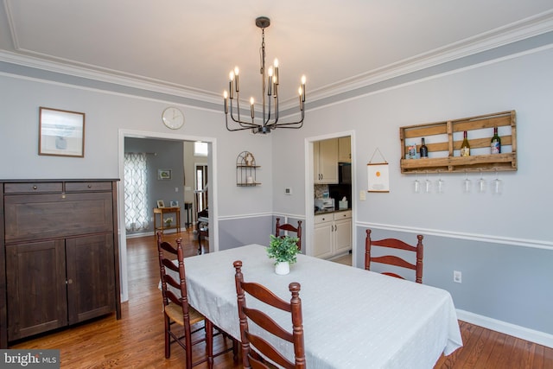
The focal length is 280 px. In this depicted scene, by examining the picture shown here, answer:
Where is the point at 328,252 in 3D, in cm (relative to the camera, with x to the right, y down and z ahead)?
(89, 116, 473)

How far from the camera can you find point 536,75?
2.34m

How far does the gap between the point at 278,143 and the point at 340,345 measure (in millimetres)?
3814

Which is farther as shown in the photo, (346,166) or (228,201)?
(346,166)

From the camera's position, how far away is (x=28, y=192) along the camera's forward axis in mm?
2484

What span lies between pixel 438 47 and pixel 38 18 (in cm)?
340

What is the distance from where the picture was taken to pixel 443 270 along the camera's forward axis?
286cm

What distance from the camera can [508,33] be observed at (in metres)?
2.39

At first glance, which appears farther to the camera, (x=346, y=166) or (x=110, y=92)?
(x=346, y=166)

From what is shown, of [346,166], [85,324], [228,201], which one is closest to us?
[85,324]

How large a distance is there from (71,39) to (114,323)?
8.95 feet

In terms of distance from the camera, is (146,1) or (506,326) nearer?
(146,1)

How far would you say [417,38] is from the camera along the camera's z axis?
2494 mm

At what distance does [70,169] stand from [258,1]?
2589mm

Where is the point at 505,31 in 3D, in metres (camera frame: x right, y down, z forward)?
(1.95, -1.30, 2.37)

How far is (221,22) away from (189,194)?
23.8 feet

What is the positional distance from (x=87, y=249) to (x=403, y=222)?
3358 mm

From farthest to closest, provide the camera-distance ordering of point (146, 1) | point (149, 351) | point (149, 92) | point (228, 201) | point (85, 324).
point (228, 201), point (149, 92), point (85, 324), point (149, 351), point (146, 1)

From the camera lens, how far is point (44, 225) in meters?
2.57

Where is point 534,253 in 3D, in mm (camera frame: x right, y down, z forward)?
(2185, 586, 2361)

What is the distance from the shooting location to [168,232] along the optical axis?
25.2ft

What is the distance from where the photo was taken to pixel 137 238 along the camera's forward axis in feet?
23.4

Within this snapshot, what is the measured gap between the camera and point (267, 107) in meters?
4.62
